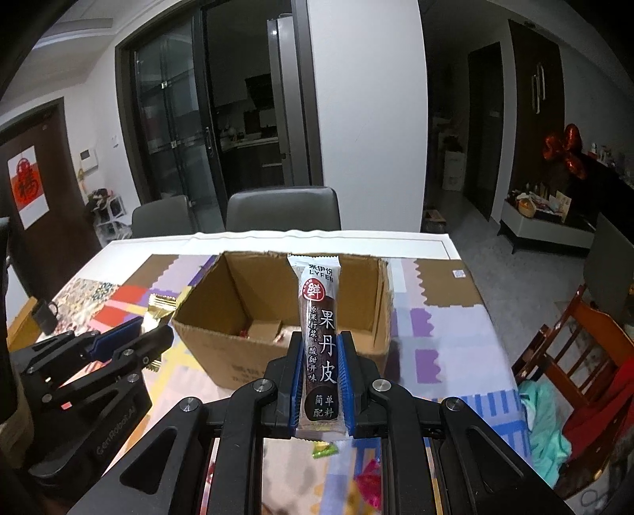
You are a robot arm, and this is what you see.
Question: Estimate the distance from the camera to the point at [259, 116]. Reply in plain English.
Answer: In camera coordinates, the point at [259, 116] has a depth of 307.2 centimetres.

Question: Estimate the distance from the camera to the long dark fruit-leather stick @ [320, 341]. Reply in plain English.
Answer: In camera coordinates, the long dark fruit-leather stick @ [320, 341] has a depth of 10.3 centimetres.

Question: Estimate the distance from the camera to the point at [417, 274]. Reply in plain English.
Answer: In camera coordinates, the point at [417, 274] has a depth of 50.4 centimetres.

